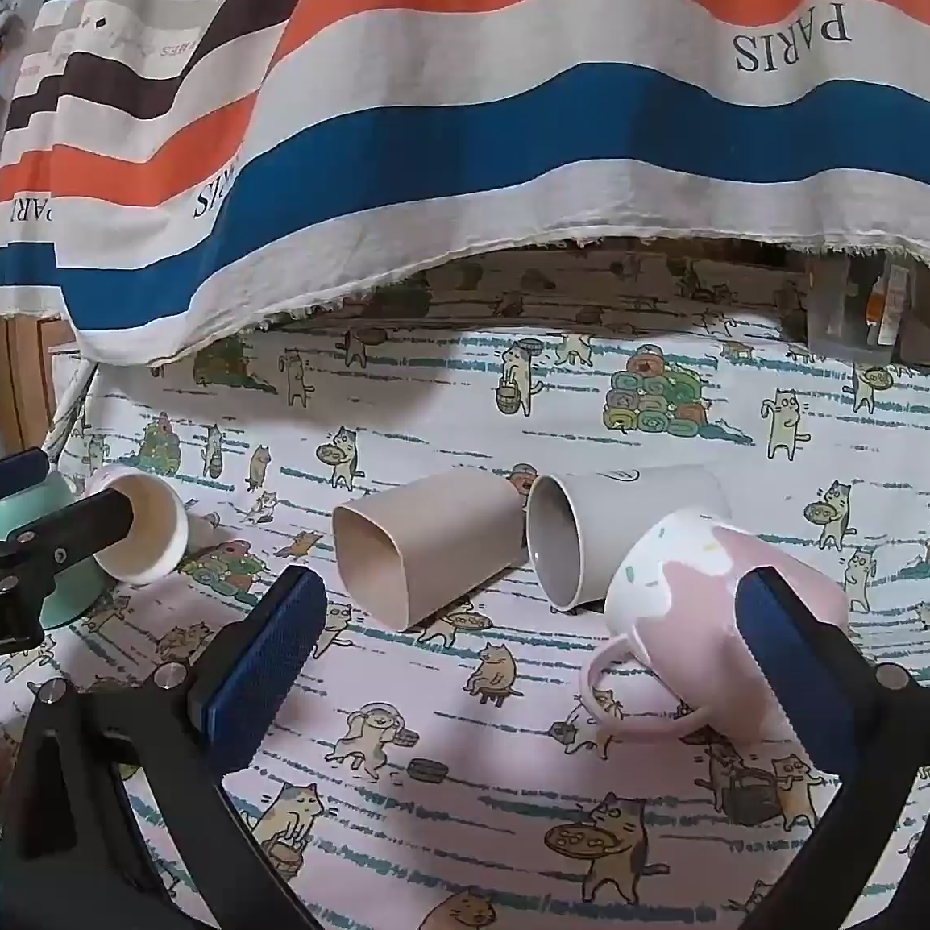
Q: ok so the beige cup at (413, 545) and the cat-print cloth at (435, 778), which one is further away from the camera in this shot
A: the beige cup
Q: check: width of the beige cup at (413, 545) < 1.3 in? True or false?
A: false
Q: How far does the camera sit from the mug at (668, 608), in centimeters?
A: 19.1 cm
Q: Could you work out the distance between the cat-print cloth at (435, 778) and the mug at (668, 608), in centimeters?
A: 12.1 cm
